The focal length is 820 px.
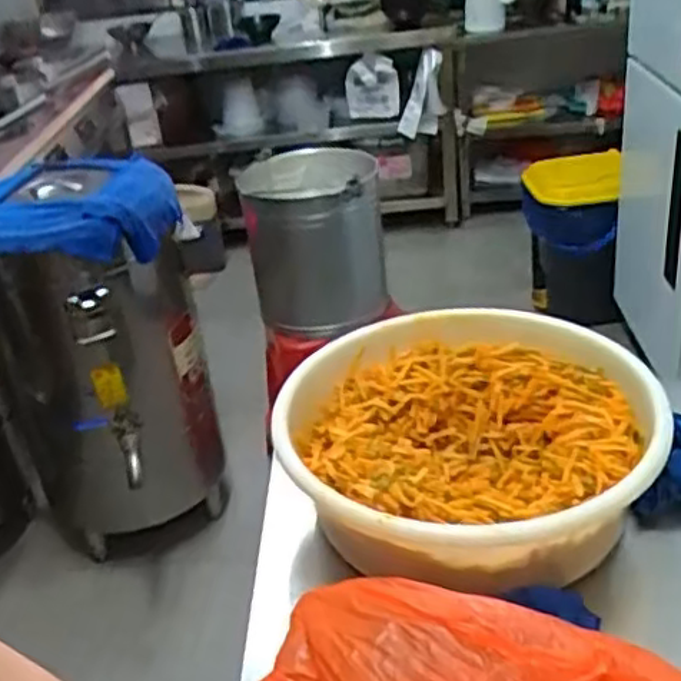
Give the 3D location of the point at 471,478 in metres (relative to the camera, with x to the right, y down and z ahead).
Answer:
(0.131, 0.138, 0.821)

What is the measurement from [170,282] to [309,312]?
12.28 inches

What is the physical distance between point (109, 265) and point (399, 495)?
1.07 metres

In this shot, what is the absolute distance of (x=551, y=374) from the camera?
837 mm

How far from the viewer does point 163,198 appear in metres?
1.70

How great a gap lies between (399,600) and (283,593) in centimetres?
32.4

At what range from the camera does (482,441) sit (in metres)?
0.85

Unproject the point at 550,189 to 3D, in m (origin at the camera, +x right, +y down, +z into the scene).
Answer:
(0.671, -0.483, 2.649)

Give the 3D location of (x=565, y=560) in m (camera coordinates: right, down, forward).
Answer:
(0.185, 0.180, 0.673)

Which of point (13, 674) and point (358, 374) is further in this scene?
point (358, 374)

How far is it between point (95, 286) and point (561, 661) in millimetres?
1302

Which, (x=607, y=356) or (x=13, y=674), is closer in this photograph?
(x=13, y=674)

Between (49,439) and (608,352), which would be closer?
(608,352)

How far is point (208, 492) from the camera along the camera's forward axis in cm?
197.2

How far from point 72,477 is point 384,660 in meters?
1.47

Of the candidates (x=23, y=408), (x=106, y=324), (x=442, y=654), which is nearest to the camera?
(x=442, y=654)

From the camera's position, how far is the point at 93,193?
5.377 feet

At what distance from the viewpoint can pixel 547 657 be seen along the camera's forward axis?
18.31 inches

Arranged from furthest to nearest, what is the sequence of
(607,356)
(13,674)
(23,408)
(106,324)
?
(23,408), (106,324), (607,356), (13,674)

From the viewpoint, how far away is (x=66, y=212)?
1581 mm

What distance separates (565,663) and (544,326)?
1.527 ft

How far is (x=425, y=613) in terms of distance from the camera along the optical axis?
0.54 m

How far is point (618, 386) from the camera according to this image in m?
0.80
